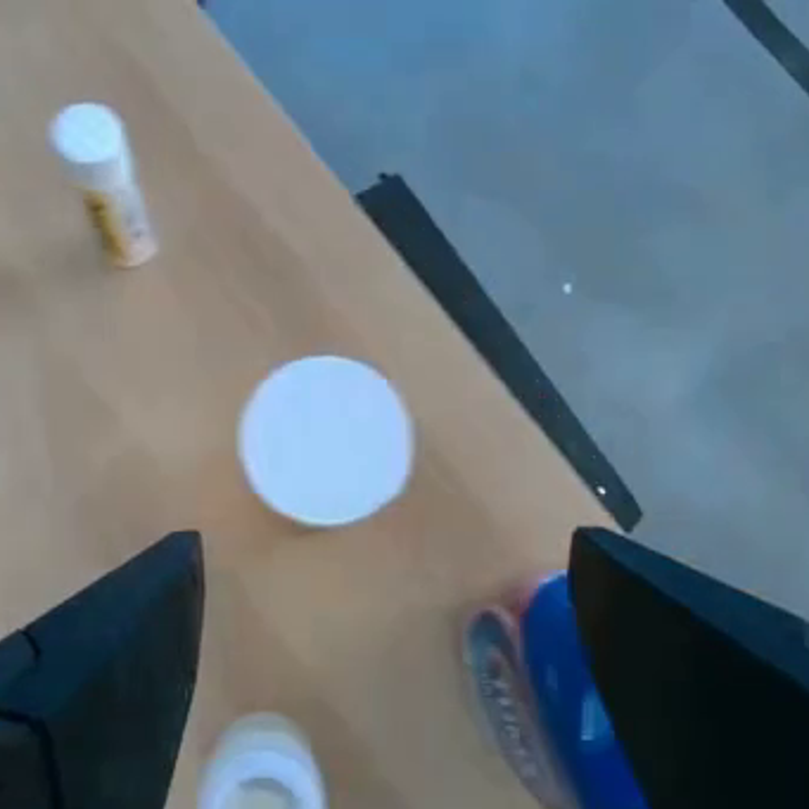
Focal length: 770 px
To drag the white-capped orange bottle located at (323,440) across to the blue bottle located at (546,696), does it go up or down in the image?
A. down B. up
A
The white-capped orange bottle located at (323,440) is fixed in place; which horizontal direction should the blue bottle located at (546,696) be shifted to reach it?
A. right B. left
B
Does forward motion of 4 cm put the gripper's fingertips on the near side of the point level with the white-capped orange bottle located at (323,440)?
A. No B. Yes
B
